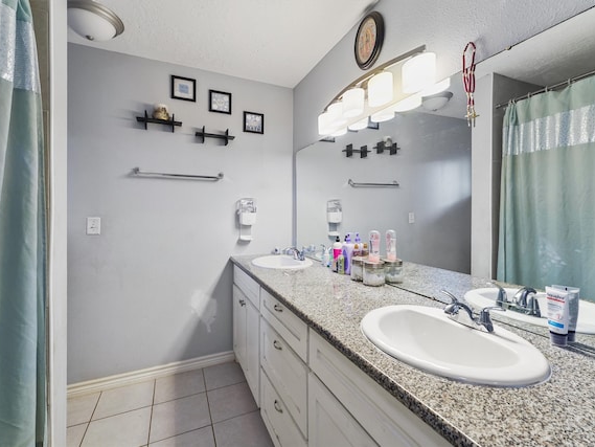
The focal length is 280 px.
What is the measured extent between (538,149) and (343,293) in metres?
0.89

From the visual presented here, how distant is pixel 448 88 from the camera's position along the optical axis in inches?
46.6

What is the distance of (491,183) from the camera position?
990 mm

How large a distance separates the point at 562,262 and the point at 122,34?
254 centimetres

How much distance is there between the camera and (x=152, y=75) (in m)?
2.13

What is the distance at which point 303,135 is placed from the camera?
2.43 metres

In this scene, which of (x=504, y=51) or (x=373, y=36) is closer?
(x=504, y=51)

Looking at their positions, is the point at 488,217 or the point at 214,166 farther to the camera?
the point at 214,166

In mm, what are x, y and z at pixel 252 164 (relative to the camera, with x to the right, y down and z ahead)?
(-379, -501, 2445)

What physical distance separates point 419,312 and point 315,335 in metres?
0.38

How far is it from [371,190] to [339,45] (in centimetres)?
105

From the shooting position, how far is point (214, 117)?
90.8 inches

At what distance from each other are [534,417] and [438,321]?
1.45 ft

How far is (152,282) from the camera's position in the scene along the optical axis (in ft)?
7.14

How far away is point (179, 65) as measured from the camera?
7.21 feet

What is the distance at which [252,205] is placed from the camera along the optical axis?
2445 mm

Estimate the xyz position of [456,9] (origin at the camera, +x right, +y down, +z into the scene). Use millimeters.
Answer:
(647, -866, 1126)

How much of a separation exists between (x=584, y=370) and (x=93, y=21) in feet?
8.38

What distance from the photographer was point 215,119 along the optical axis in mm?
2308

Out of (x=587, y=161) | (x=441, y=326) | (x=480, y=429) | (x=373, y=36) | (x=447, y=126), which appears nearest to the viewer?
(x=480, y=429)

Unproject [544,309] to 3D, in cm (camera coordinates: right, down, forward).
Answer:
(76, 26, 84)

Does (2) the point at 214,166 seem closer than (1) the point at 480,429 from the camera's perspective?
No

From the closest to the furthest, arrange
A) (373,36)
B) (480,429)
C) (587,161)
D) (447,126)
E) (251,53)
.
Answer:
(480,429) → (587,161) → (447,126) → (373,36) → (251,53)
